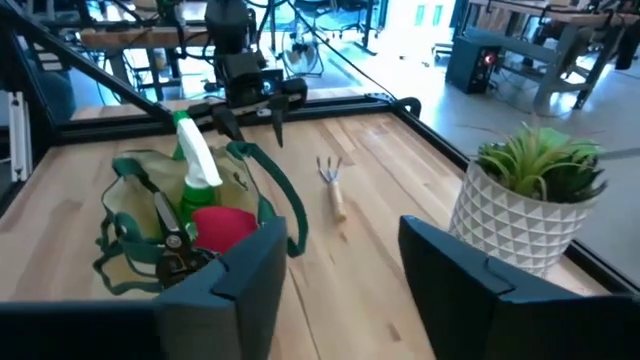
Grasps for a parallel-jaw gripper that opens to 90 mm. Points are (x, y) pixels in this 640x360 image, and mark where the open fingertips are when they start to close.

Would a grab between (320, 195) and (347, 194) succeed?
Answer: Yes

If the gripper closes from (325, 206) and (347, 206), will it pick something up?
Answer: Yes

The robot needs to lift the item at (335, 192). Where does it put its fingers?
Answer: [[324, 200], [346, 200]]

